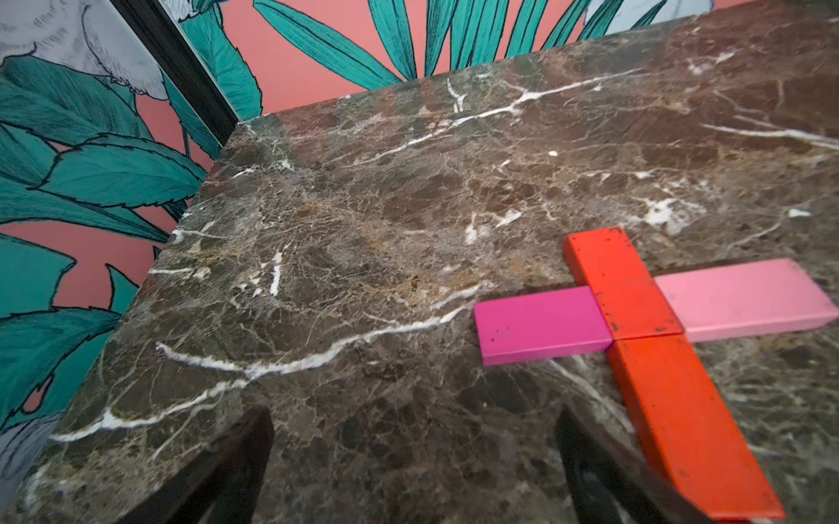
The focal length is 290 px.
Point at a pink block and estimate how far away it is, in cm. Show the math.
Location: (753, 299)
Edge pixels: (742, 264), (752, 335)
Apparent size = sqrt((752 - 742)^2 + (335 - 264)^2) = 72 px
True size: about 3.2 cm
Distance from the camera = focal length * true size / apparent size = 290 * 3.2 / 72 = 12.9 cm
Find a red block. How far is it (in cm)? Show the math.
Location: (601, 255)
Edge pixels: (597, 301), (647, 270)
Apparent size = sqrt((647 - 597)^2 + (301 - 270)^2) = 59 px
True size: about 3.2 cm
Distance from the camera = focal length * true size / apparent size = 290 * 3.2 / 59 = 15.7 cm
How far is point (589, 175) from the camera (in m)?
0.214
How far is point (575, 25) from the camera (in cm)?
34.6
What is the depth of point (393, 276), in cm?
20.1
